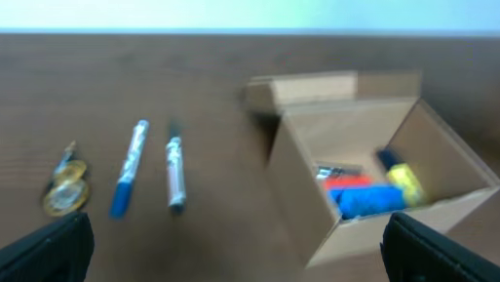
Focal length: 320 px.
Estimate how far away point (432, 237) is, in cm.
7.6
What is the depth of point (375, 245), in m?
0.352
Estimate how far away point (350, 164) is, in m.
0.444
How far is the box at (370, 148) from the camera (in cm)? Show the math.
Physical size ~ 22.4 cm
Edge pixels: (268, 176), (450, 128)
Size in the image = sqrt((450 - 268)**2 + (176 - 128)**2) = 188 px
Distance from the camera = focal length * physical size / size in the image = 320 * 22.4 / 188 = 38.1 cm
